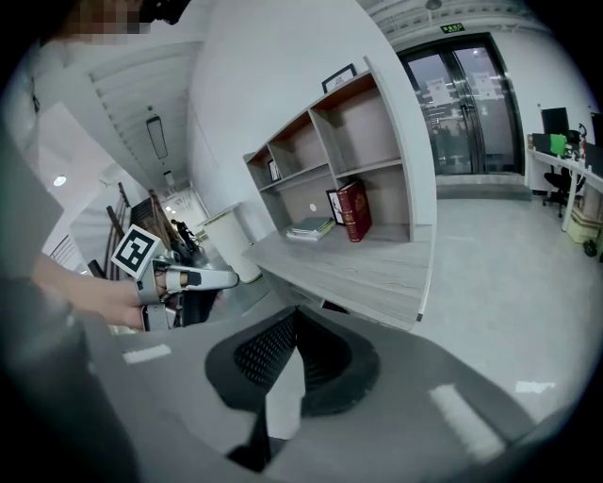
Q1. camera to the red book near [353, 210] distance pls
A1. Estimated at 0.548 m.

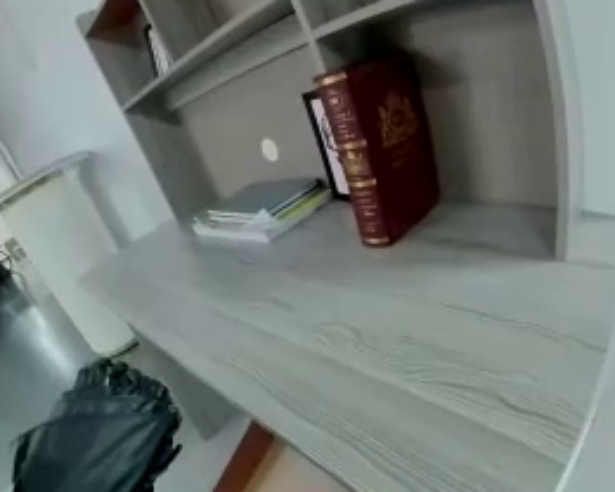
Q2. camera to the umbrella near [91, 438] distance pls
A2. Estimated at 0.188 m.

